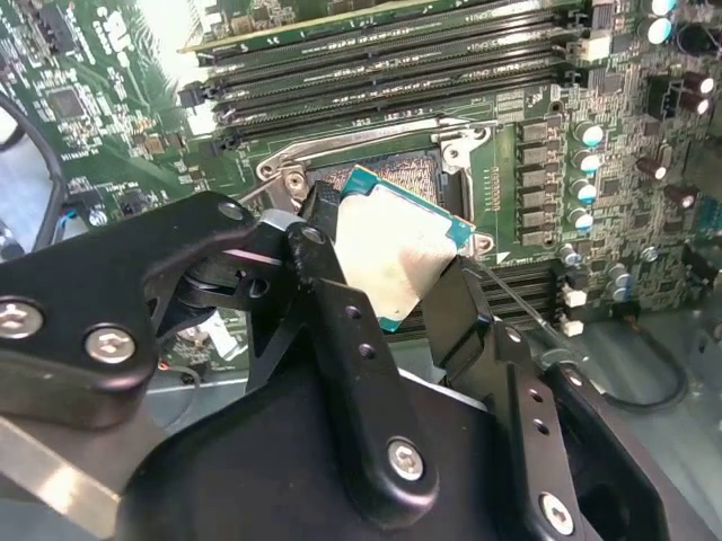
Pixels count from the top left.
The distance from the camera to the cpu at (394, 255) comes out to 145 millimeters.
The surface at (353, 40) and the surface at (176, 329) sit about 128 millimeters from each other.
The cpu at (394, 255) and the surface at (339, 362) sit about 76 millimeters from each other.
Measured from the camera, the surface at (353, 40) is 168 millimeters away.
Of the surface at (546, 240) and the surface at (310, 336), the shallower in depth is the surface at (310, 336).
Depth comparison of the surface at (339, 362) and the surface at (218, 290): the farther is the surface at (218, 290).
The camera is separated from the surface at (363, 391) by 69 millimeters.
